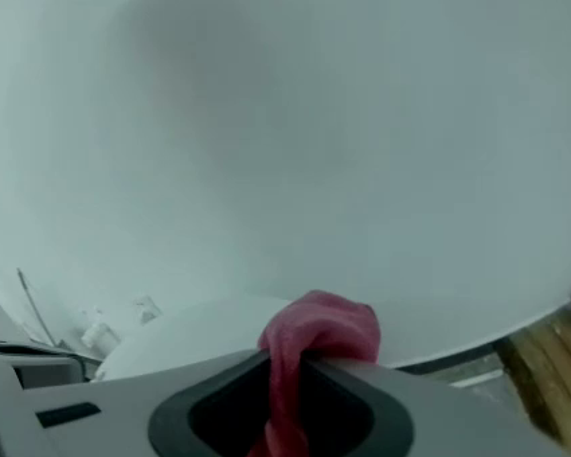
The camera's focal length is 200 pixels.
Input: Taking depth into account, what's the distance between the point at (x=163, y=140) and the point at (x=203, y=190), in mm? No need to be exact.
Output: Approx. 100 mm
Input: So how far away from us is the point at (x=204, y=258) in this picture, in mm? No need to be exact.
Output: Approx. 351 mm
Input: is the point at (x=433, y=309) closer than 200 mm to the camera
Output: No
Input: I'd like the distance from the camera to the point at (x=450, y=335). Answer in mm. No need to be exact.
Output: Approx. 374 mm
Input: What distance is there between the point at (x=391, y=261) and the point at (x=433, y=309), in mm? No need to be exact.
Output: Approx. 176 mm
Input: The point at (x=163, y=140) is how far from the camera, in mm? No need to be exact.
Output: Approx. 273 mm
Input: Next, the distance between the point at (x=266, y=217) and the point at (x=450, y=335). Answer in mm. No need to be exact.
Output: Approx. 519 mm
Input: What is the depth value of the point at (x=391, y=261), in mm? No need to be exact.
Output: Approx. 315 mm
